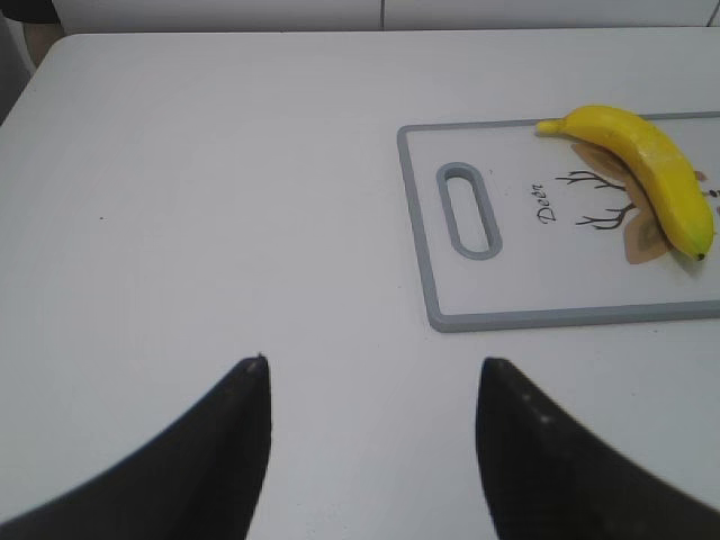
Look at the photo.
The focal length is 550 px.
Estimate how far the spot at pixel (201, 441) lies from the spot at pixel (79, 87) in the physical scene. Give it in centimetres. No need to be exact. 61 cm
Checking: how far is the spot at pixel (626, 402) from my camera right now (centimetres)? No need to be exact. 36 cm
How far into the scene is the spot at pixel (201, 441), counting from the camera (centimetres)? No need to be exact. 8 cm
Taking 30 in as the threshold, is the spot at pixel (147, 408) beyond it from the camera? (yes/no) No
